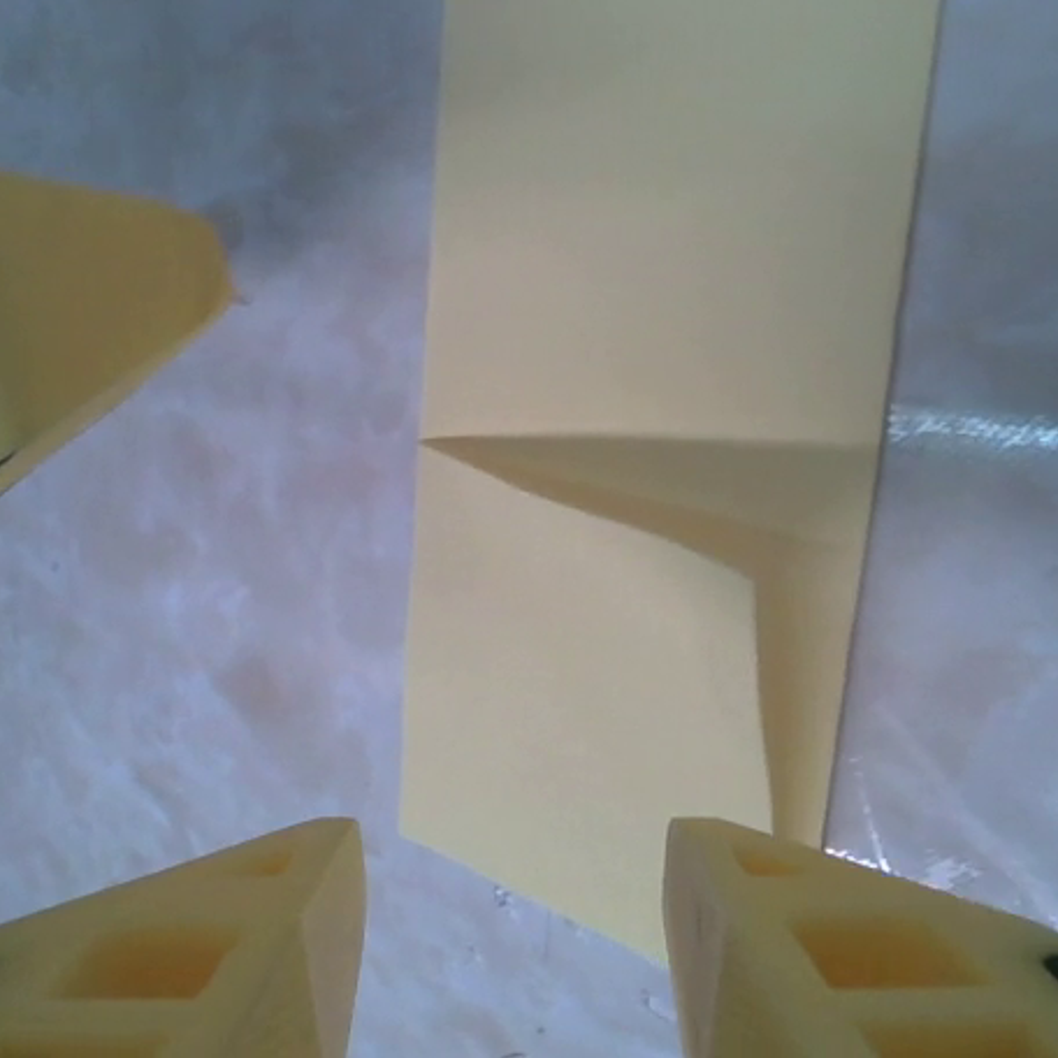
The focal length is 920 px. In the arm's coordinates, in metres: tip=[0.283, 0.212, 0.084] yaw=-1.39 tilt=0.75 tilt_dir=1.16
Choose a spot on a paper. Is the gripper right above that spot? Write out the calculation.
Paper: at (676, 298)
Where the gripper would land: (792, 701)
Error right in the image ~ -0.021 m
Error up in the image ~ 0.069 m
Image right, in the arm's axes = (cos(yaw), sin(yaw)) = (cos(-1.39), sin(-1.39)) = (0.180, -0.984)
Image up, in the arm's axes = (-sin(yaw), cos(yaw)) = (0.984, 0.180)
Move = error right * image right + error up * image up = -0.021 * (0.180, -0.984) + 0.069 * (0.984, 0.180) = (0.064, 0.033) m
Target = tip + move = (0.283, 0.212) + (0.064, 0.033) = (0.347, 0.245) m
Distance to move = sqrt(0.064**2 + 0.033**2) = 0.072 m
Lined up (within 0.02 m)? 0.072 >= 0.02, so no
